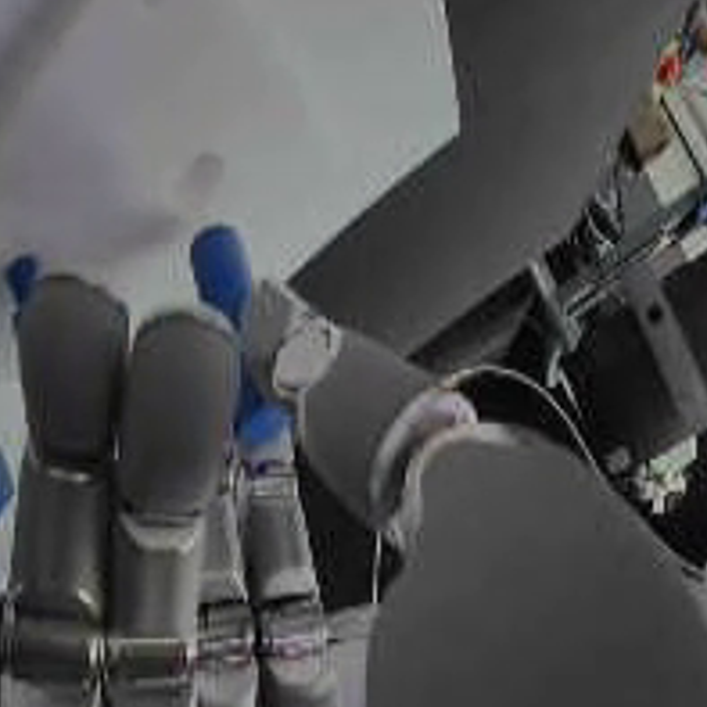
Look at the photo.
point [375, 310] depth from viewpoint (meters) = 0.383
camera depth of point [134, 69] (meters) = 0.094
depth at point [436, 66] (meters) = 0.163
